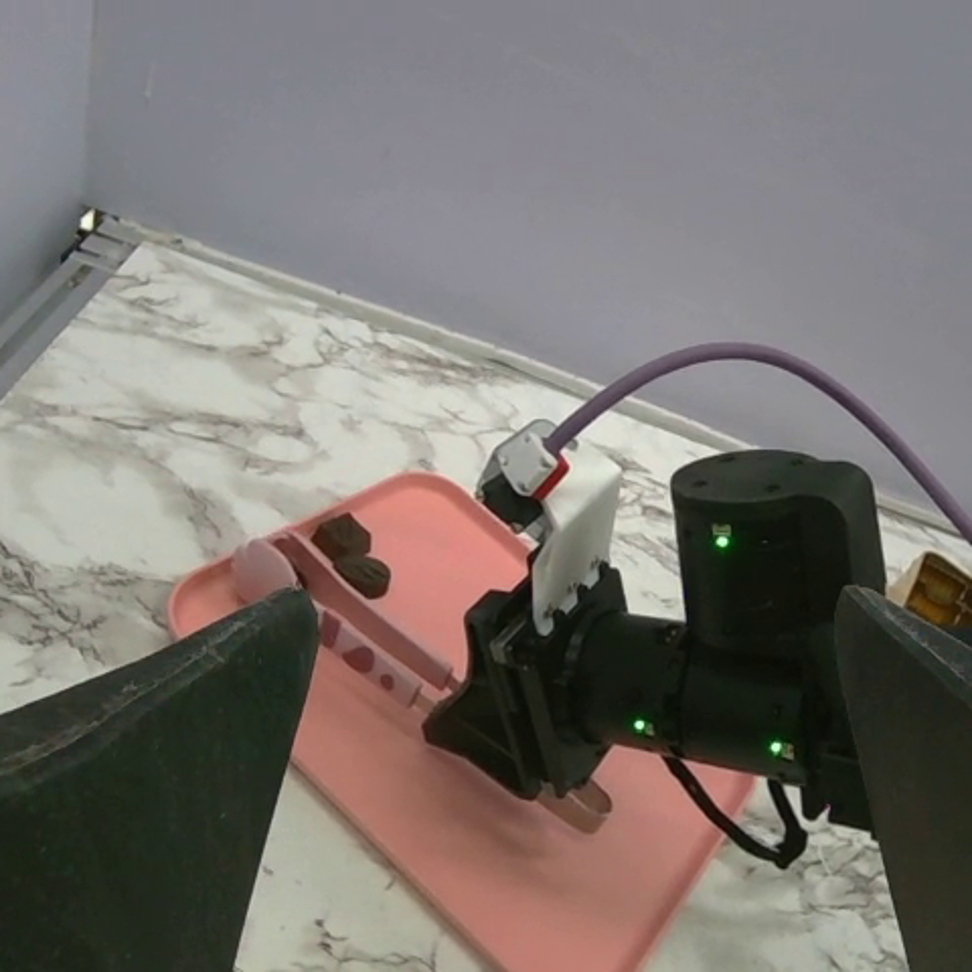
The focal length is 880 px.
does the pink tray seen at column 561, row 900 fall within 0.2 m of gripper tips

no

